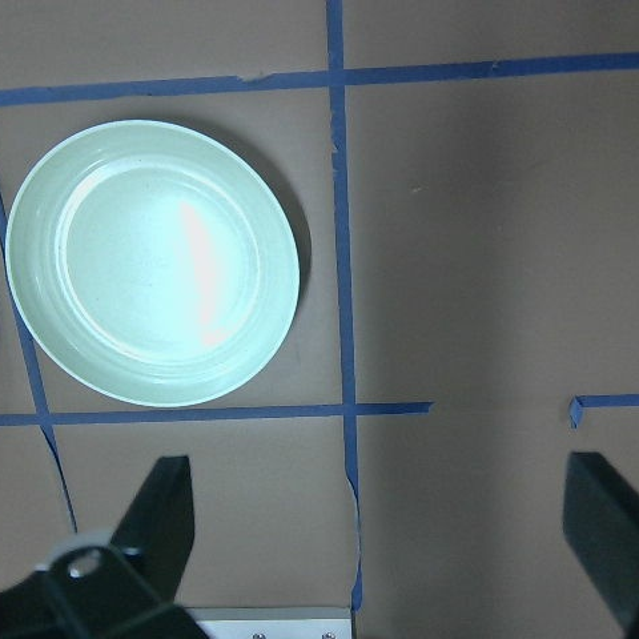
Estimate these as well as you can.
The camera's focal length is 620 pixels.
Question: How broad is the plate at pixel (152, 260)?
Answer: 19.8 centimetres.

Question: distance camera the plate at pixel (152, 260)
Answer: 43.6 centimetres.

